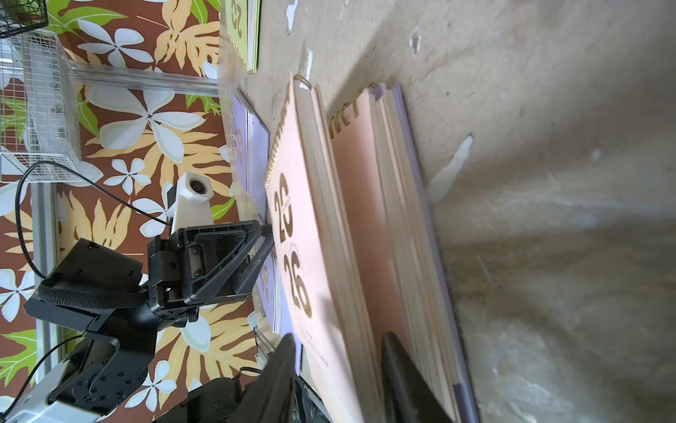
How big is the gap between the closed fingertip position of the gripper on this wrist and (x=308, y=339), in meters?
0.049

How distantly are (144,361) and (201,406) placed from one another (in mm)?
157

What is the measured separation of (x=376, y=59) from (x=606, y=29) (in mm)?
96

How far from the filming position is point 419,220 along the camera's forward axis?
11.2cm

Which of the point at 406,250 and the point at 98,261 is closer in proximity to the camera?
the point at 406,250

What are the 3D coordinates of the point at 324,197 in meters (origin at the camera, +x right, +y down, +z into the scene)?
(-0.004, -0.005, 0.093)

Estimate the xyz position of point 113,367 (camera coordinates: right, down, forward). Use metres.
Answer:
(-0.247, 0.162, 0.262)

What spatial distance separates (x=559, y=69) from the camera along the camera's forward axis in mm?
72

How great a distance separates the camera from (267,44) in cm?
29.9

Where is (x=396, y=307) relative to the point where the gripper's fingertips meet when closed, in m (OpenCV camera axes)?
(0.026, -0.011, 0.010)

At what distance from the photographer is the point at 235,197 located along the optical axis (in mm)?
772

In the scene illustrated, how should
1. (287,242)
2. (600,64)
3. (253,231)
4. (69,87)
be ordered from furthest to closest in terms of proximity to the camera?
(69,87) > (253,231) > (287,242) > (600,64)

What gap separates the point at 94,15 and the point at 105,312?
25.59 inches

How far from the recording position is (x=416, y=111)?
4.68 inches

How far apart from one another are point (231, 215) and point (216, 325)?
29.9cm

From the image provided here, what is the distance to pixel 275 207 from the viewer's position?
0.167 meters

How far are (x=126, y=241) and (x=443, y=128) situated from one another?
2.596 ft

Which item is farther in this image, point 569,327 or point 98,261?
point 98,261

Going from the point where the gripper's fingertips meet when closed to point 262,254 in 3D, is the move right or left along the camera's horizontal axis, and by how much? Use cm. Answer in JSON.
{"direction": "left", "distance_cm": 8.8}

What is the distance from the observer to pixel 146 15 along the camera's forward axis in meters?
0.558

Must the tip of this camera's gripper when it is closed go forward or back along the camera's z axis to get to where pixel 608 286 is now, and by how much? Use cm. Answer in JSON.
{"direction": "back", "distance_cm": 2.6}

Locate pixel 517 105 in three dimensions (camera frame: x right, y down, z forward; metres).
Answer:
(0.063, -0.034, 0.083)

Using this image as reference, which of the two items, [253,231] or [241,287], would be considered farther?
[241,287]

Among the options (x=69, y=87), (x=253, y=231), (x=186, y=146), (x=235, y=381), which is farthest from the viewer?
(x=186, y=146)

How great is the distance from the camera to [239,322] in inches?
27.61

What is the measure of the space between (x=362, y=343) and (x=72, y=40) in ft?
2.987

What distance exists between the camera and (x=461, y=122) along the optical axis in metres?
0.100
